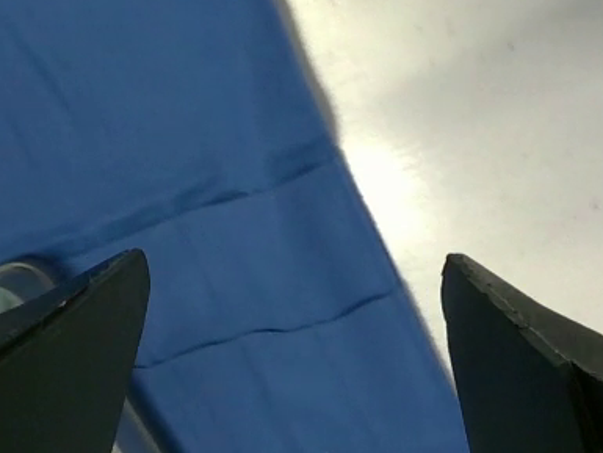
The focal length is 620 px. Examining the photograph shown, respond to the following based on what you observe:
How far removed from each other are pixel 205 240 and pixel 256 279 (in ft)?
0.10

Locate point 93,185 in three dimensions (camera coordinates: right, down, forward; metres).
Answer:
(-0.096, -0.019, 0.285)

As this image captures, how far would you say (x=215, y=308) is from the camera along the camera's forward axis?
0.978 ft

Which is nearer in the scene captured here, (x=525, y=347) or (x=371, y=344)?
(x=525, y=347)

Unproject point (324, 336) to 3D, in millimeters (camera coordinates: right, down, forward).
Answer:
(11, 51, 289)

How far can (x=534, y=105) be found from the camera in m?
0.22

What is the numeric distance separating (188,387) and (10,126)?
0.16m

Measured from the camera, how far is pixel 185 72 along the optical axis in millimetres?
250

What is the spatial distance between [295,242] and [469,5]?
0.395 ft

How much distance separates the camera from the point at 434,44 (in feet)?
0.73

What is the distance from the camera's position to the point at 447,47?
22.3 centimetres

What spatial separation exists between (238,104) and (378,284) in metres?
0.10

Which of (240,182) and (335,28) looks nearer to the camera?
(335,28)

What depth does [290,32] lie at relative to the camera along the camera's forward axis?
0.23 m

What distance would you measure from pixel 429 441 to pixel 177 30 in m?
0.22

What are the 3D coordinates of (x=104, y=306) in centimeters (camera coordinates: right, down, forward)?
(-3.8, 1.5, 12.2)

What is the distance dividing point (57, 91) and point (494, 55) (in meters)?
0.18

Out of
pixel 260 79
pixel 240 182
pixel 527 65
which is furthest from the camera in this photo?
pixel 240 182

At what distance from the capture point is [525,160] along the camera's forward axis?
0.23m

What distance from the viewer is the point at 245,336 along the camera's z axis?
0.30 m

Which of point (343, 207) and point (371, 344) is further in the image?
point (371, 344)

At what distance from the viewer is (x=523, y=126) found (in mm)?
229

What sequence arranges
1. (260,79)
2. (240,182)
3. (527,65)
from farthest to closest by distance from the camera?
(240,182), (260,79), (527,65)
